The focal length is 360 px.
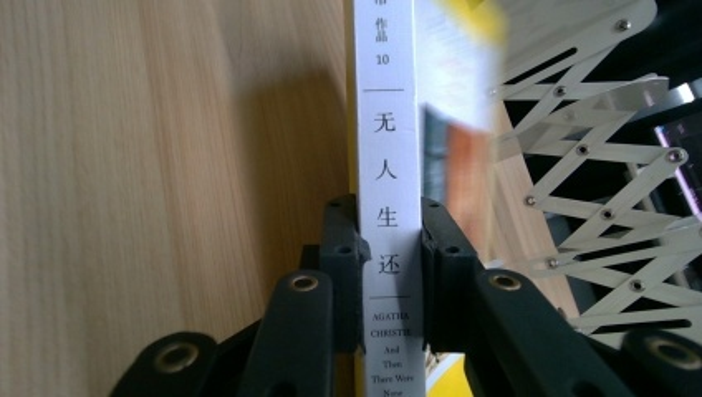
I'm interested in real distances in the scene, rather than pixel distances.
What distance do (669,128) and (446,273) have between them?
204.5 centimetres

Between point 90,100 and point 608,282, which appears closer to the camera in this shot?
point 90,100

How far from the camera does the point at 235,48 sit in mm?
176

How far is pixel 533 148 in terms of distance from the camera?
337mm

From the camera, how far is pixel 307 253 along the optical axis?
8.7 centimetres

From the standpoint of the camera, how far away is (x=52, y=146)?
112mm

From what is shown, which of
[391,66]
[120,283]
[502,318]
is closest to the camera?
[502,318]

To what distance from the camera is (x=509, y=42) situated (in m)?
0.297

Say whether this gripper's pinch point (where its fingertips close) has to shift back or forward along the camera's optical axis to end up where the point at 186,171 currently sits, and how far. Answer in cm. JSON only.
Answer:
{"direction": "forward", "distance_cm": 2.8}

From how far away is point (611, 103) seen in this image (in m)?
0.266

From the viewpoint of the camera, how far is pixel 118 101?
130 mm

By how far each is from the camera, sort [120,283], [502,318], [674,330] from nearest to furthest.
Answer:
[502,318], [120,283], [674,330]

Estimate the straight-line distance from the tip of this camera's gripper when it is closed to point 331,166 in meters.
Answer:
0.097

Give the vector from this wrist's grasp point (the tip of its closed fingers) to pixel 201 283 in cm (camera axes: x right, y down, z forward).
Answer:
(-6.4, 2.5, 2.0)

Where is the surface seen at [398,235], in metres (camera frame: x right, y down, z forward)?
(0.011, 0.009, 0.086)

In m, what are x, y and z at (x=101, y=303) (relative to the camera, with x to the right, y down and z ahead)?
(-0.076, 0.032, 0.109)

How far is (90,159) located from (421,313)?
11.5cm

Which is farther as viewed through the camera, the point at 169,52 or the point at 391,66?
the point at 169,52

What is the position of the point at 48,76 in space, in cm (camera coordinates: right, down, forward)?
(-9.9, -4.0, 11.7)

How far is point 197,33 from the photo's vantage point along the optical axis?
162 millimetres

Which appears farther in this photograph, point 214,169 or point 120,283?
point 214,169

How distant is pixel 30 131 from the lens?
0.110 m

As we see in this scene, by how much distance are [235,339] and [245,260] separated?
8.6cm

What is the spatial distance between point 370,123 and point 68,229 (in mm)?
97

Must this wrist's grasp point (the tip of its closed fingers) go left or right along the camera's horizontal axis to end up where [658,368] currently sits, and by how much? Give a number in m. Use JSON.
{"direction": "right", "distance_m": 0.036}

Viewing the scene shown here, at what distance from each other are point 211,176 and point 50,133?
0.052m

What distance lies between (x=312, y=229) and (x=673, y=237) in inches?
10.74
